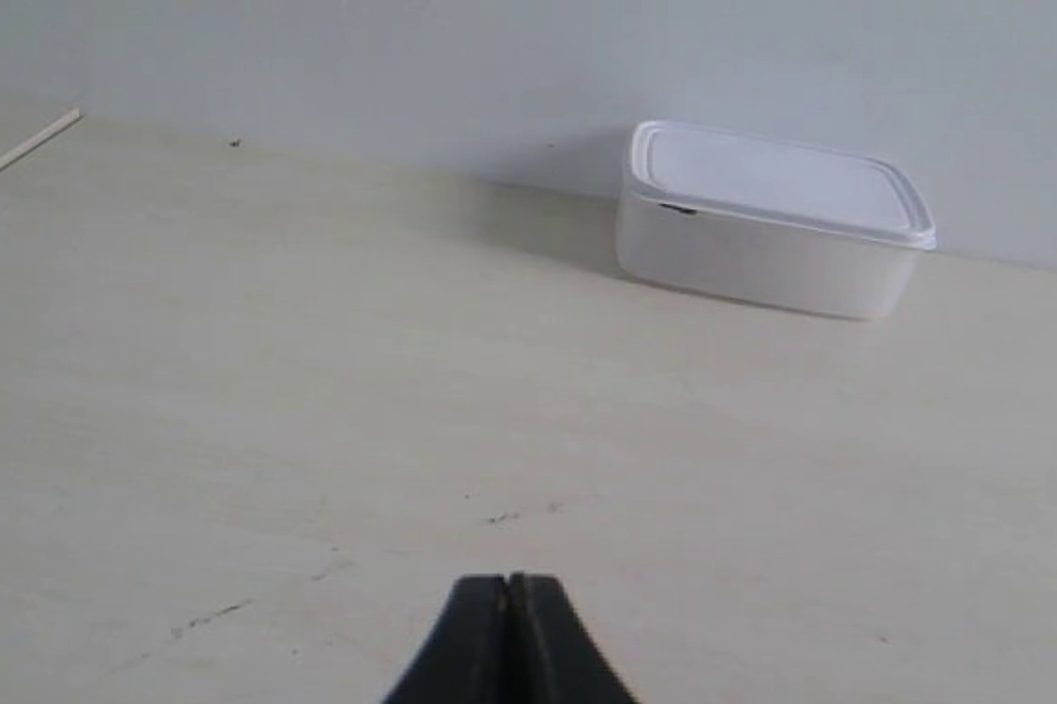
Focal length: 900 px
the white container at pixel column 727, row 215 long side - 17.3 centimetres
depth to the white container at pixel column 727, row 215 - 51.4 centimetres
